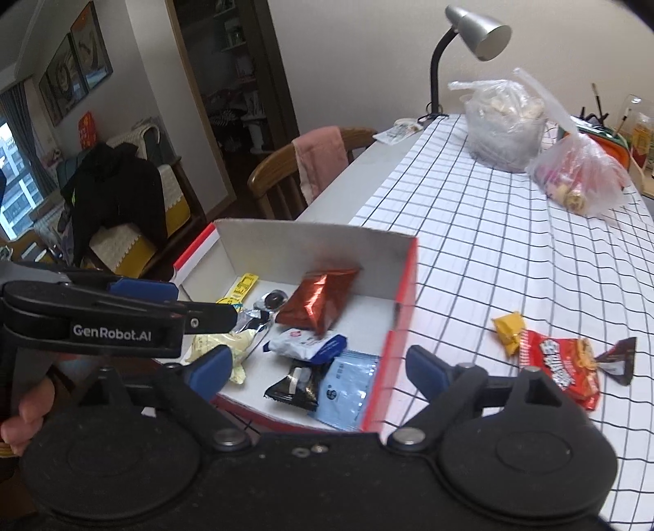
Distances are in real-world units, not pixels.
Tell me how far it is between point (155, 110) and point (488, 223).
about 198.7cm
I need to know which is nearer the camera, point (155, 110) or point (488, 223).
point (488, 223)
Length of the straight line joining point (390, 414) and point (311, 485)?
about 27.2cm
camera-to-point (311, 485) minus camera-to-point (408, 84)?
about -83.9cm
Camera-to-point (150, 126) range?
about 151.1cm
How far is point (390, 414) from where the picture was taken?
about 28.5cm
